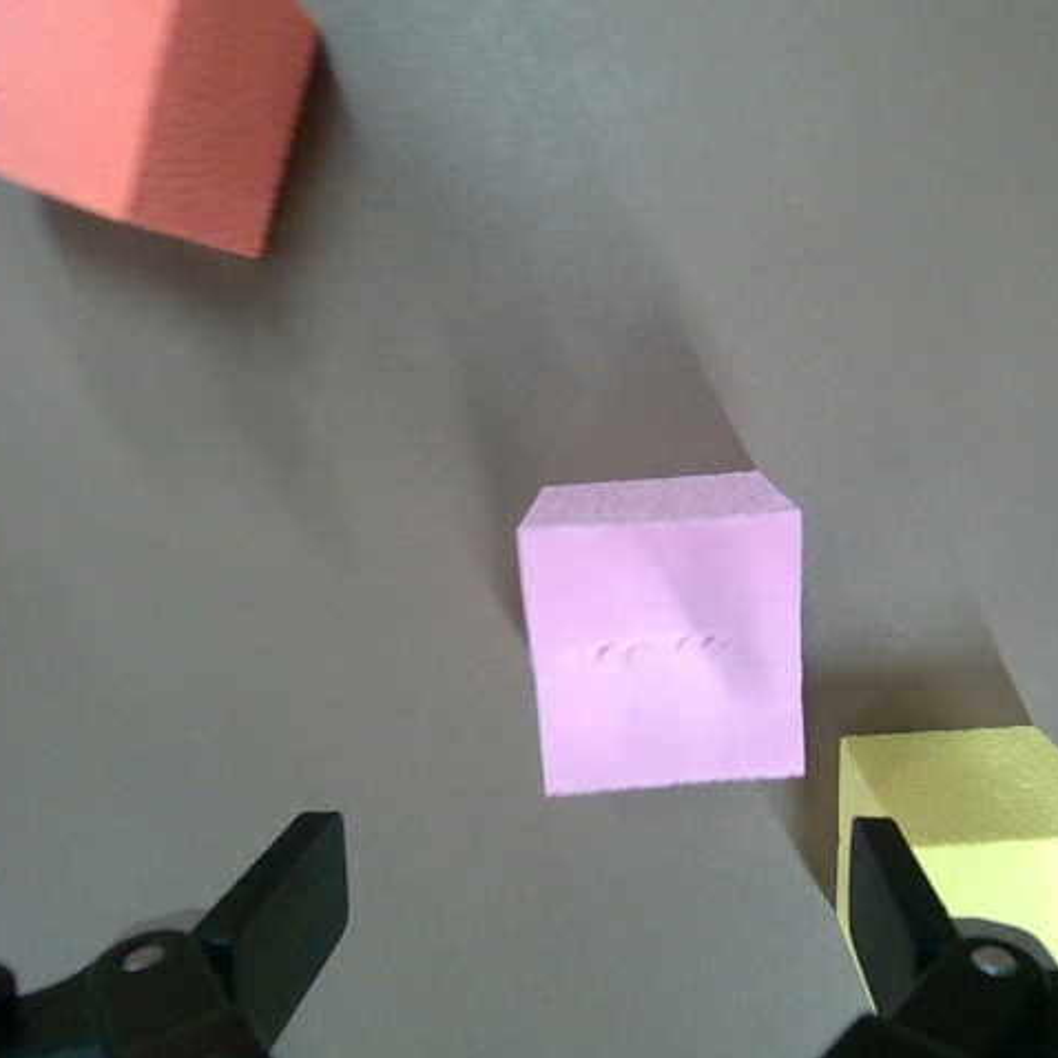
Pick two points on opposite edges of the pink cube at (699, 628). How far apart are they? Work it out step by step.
Actual size ≈ 5.9 cm
Endpoints: (530, 642), (799, 621)
Size in pixels = √((799 − 530)² + (642 − 621)²) = 270 px
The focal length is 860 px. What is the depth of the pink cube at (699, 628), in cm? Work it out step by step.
Distance from the camera = focal length × actual size ÷ size in pixels = 860 × 5.9 ÷ 270 = 18.8 cm
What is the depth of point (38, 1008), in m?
0.102
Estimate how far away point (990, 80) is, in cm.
22.1
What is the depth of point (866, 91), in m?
0.221
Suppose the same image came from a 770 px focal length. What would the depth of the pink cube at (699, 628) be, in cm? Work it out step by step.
Distance from the camera = focal length × actual size ÷ size in pixels = 770 × 5.9 ÷ 270 = 16.8 cm
